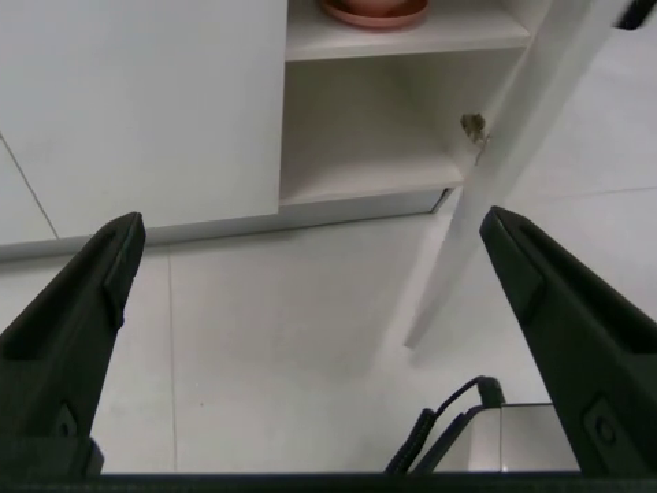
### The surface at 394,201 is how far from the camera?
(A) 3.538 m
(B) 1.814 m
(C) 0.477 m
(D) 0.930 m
(D)

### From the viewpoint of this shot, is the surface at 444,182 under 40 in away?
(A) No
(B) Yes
(B)

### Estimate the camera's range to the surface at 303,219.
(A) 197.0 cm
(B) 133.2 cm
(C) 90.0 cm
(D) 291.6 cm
(C)

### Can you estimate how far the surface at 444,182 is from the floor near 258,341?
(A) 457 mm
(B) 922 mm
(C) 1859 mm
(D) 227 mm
(A)

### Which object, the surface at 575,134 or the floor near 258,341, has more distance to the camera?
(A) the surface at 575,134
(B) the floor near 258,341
(A)

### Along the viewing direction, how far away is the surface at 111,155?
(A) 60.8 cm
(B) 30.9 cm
(A)

